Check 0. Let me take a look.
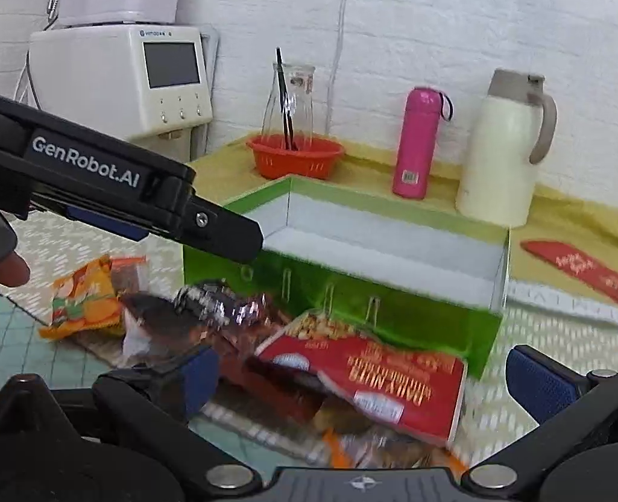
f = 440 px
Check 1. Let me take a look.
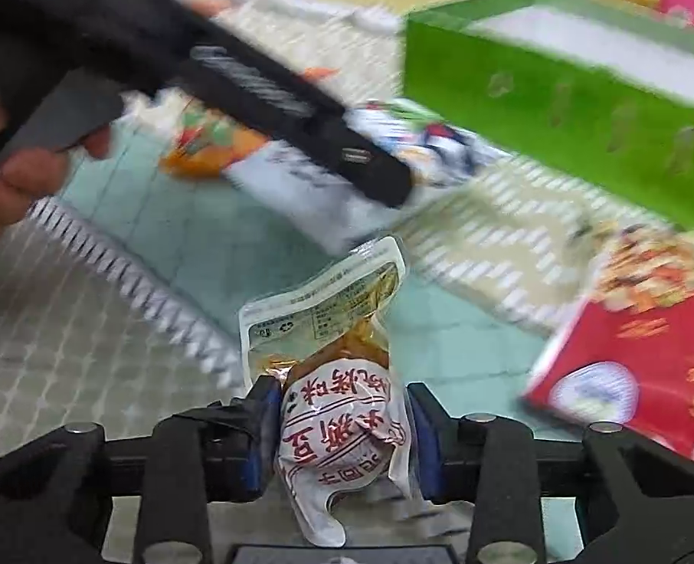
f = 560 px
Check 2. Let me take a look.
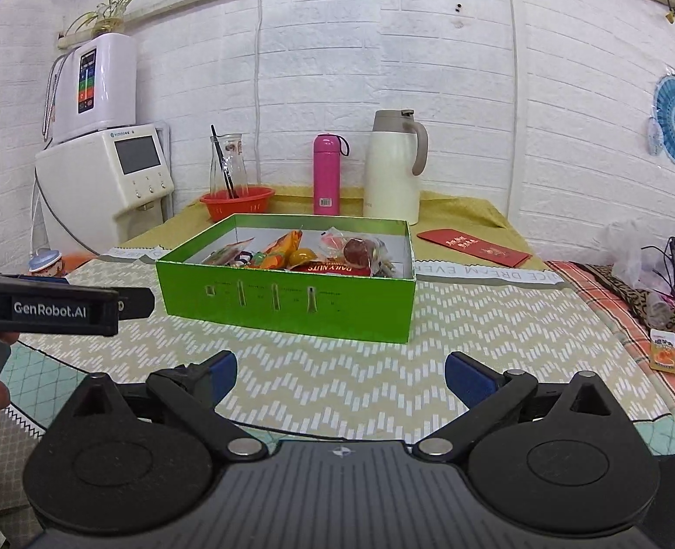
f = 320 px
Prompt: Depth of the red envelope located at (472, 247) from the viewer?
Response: roughly 22.3 inches

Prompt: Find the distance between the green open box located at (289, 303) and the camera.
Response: roughly 12.1 inches

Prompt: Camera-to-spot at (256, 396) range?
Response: roughly 9.5 inches

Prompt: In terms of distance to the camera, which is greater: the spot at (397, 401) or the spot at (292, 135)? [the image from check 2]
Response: the spot at (292, 135)

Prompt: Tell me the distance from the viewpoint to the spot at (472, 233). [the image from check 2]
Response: roughly 26.0 inches

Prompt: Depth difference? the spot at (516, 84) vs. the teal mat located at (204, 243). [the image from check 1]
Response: roughly 1.6 inches

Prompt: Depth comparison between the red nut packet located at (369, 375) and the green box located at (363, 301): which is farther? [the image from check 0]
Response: the green box

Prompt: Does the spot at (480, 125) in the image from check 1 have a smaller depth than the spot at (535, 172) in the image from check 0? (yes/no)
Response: yes

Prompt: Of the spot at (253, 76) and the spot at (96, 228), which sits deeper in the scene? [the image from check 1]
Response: the spot at (96, 228)

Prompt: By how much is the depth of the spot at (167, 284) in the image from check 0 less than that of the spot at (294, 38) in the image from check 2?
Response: 9.4 inches

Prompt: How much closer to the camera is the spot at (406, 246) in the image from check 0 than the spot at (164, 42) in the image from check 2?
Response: 6.7 inches

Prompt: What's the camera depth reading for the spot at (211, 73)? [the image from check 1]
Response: roughly 5.7 inches

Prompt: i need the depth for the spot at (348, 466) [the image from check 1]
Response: roughly 5.2 inches

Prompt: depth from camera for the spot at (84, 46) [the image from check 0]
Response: roughly 31.1 inches

